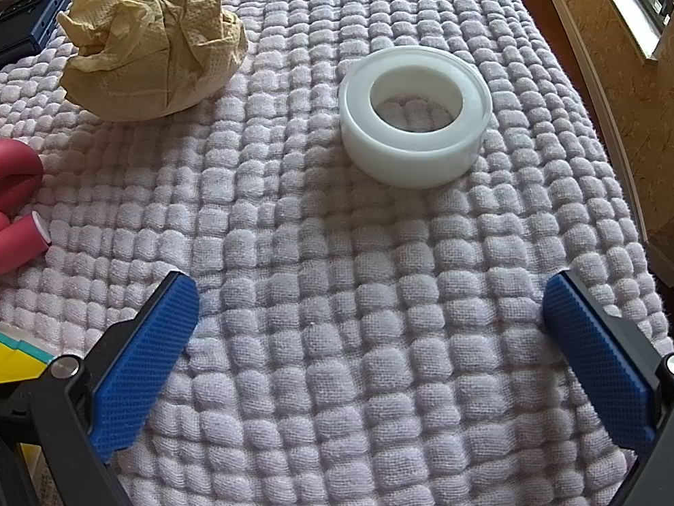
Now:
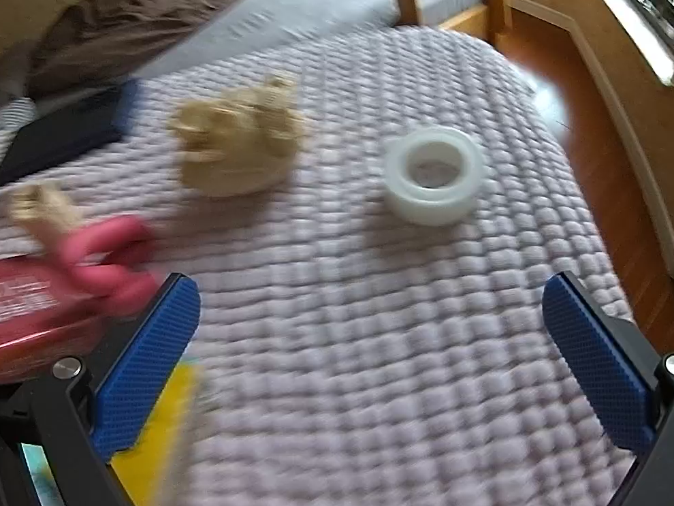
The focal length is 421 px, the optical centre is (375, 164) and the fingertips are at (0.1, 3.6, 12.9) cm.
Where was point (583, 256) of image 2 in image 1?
[613, 250]
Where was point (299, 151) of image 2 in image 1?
[231, 71]
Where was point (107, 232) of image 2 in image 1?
out of view
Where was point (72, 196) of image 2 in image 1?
out of view
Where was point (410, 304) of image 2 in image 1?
[369, 315]
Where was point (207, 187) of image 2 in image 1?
[102, 107]
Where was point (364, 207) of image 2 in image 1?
[310, 154]
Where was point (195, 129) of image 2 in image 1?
[89, 25]
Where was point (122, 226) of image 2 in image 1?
out of view
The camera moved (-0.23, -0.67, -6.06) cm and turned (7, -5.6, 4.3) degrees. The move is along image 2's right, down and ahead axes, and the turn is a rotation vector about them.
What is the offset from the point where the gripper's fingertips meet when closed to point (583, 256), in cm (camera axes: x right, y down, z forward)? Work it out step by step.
Match in image 1: (613, 250)
Lens distortion: significant, but it mostly cancels in the depth
Corrected for the turn = (613, 250) rotated by (-7, 5.6, -4.3) degrees = (688, 291)
Shift in x = 688 − 583 = 105 px
Pixels from centre = 688 − 375 = 313 px
Depth = (focal length × move right − pixels from centre × move ahead) ÷ shift = (421 × (-0.23) − 313 × (-6.06)) ÷ 105 = (-96.83 − (-1896.78)) ÷ 105 = 1799.95 ÷ 105 = 17.1 cm
Right of the camera ≈ 9.4 cm
Down from the camera ≈ 4.2 cm
Offset = (right, down, depth) − fingertips = (9.4, 4.2, 17.1) − (0.1, 3.6, 12.9) = (9.3, 0.6, 4.2) cm
If I closed now, would that point be between the fingertips? no
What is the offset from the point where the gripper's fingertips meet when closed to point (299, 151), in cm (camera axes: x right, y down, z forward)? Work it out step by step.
Match in image 1: (231, 71)
Lens distortion: too large to triangulate
Estimated depth ≈ 21.3 cm
Right of the camera = (x − centre x) × depth ÷ focal length = (299 − 375) × 21.3 ÷ 421 = -3.8 cm
Down from the camera = (y − centre y) × depth ÷ focal length = (151 − 164) × 21.3 ÷ 421 = -0.7 cm
Offset = (right, down, depth) − fingertips = (-3.8, -0.7, 21.3) − (0.1, 3.6, 12.9) = (-3.9, -4.3, 8.4) cm
If I closed now, would that point be between the fingertips? no
